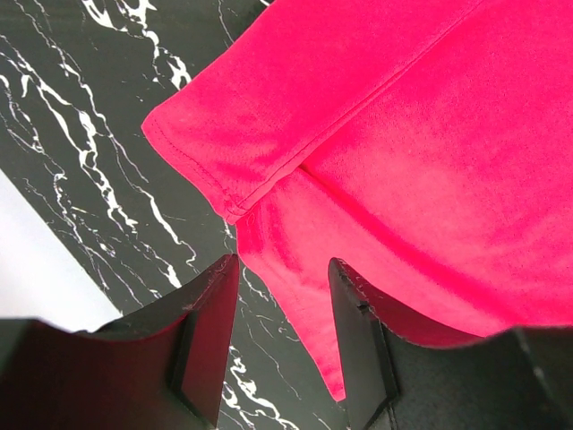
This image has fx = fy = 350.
Please tell me the depth of pixel (115, 110) as seen from the camera. I need it in metres. Reply in plain English.
Pixel (115, 110) sits about 0.282 m away.
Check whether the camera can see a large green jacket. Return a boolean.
False
Can the camera see the black marbled table right now? Return a boolean.
True
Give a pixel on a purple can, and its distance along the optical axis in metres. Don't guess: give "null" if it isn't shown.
null
Please determine whether pixel (481, 290) is closer to the camera than pixel (190, 412). Return a boolean.
False
